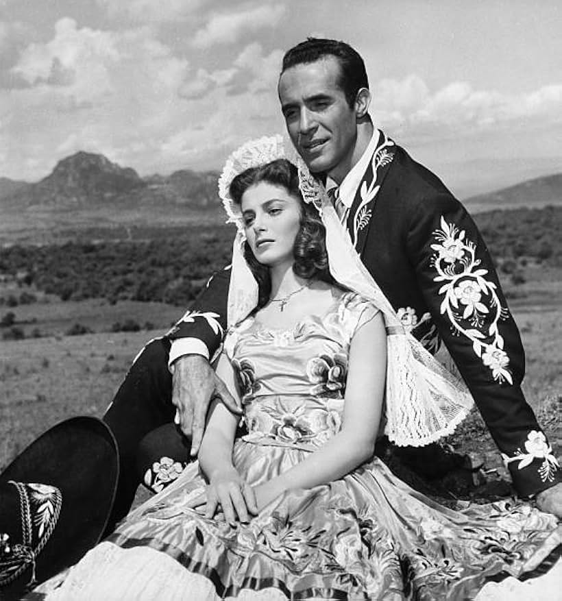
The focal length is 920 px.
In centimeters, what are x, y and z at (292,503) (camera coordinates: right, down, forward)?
(4, 65, 295)

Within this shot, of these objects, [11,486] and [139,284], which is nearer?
[11,486]

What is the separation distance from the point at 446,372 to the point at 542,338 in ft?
70.5

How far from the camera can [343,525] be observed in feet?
9.62

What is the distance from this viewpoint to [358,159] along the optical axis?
12.2 feet

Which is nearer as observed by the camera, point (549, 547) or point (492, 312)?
point (549, 547)

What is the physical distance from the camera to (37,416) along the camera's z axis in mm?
14492

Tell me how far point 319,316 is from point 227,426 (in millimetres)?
527

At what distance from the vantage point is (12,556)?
3.04m

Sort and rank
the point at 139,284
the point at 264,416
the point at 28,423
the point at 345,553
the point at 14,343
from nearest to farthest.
the point at 345,553 → the point at 264,416 → the point at 28,423 → the point at 14,343 → the point at 139,284

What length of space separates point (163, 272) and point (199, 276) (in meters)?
1.40

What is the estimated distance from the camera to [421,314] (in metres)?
3.67

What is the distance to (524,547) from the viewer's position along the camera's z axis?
2.95m

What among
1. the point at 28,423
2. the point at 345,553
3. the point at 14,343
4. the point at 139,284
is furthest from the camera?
the point at 139,284

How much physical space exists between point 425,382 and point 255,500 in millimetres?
857

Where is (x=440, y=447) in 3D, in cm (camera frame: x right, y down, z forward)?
(69, 64, 401)

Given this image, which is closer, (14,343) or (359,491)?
(359,491)

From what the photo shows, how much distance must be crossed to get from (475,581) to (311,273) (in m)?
1.24

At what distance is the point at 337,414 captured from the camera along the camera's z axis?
3309 millimetres

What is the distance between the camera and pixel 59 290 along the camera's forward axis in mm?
31859

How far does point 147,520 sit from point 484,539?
1118 millimetres

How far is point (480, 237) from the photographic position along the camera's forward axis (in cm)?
348

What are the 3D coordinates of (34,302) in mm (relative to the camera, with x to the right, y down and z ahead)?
(-8275, 69, 31047)
